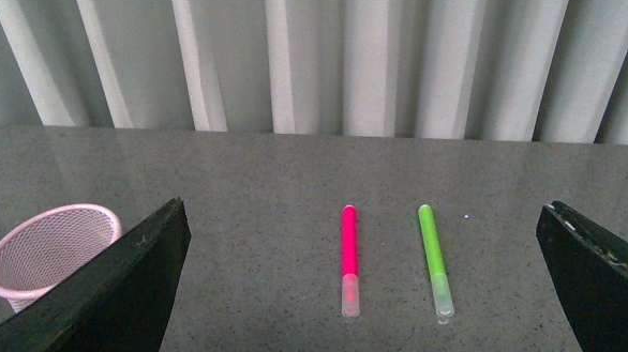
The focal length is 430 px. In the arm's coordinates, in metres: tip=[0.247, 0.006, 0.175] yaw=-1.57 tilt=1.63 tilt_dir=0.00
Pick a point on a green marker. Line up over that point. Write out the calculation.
Green marker: at (431, 241)
Spot straight below the gripper: below the image
Offset right in the image ≈ 0.099 m
Offset up in the image ≈ 0.259 m
Image right, in the arm's axes = (cos(yaw), sin(yaw)) = (cos(-1.57), sin(-1.57)) = (0.001, -1.000)
Image up, in the arm's axes = (-sin(yaw), cos(yaw)) = (1.000, 0.001)
Move = offset right * image right + offset up * image up = 0.099 * (0.001, -1.000) + 0.259 * (1.000, 0.001) = (0.259, -0.099) m
Goal = tip + move = (0.247, 0.006) + (0.259, -0.099) = (0.506, -0.093) m
Distance to move = sqrt(0.259^2 + (-0.099)^2) = 0.277 m
Lined up before the move (within 0.02 m)? 0.277 >= 0.02, so no
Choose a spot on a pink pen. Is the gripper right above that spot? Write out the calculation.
Pink pen: at (349, 232)
Spot straight below the gripper: below the image
Offset right in the image ≈ 0.015 m
Offset up in the image ≈ 0.273 m
Image right, in the arm's axes = (cos(yaw), sin(yaw)) = (cos(-1.57), sin(-1.57)) = (0.001, -1.000)
Image up, in the arm's axes = (-sin(yaw), cos(yaw)) = (1.000, 0.001)
Move = offset right * image right + offset up * image up = 0.015 * (0.001, -1.000) + 0.273 * (1.000, 0.001) = (0.273, -0.015) m
Goal = tip + move = (0.247, 0.006) + (0.273, -0.015) = (0.520, -0.009) m
Distance to move = sqrt(0.273^2 + (-0.015)^2) = 0.273 m
Lined up (within 0.02 m)? 0.273 >= 0.02, so no
